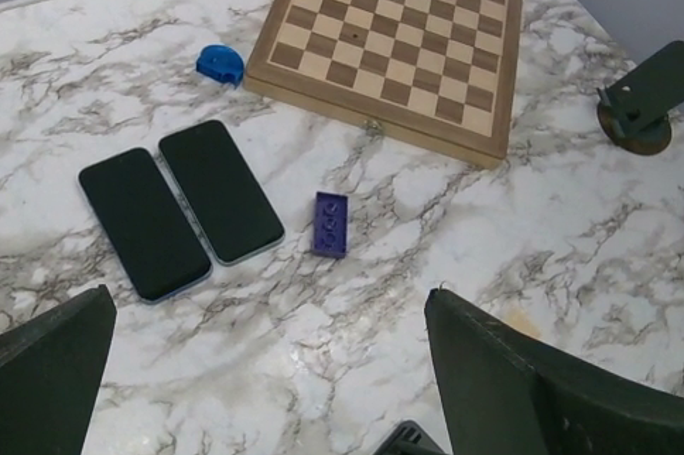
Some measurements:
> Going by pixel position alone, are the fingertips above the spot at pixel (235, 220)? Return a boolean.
False.
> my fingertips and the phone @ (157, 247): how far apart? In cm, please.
36.2 cm, roughly.
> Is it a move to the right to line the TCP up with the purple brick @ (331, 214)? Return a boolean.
true
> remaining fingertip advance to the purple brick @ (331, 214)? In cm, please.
27.5 cm from the fingertips.
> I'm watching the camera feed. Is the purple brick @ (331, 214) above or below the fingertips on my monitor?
The purple brick @ (331, 214) appears above the fingertips in the photo.
